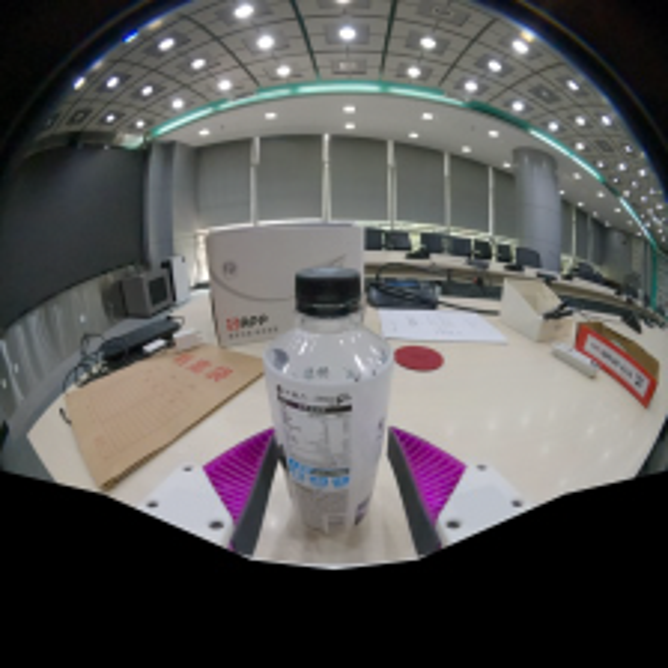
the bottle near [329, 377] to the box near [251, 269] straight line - 15.5 inches.
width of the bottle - 2.2 inches.
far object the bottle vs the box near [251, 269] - The box.
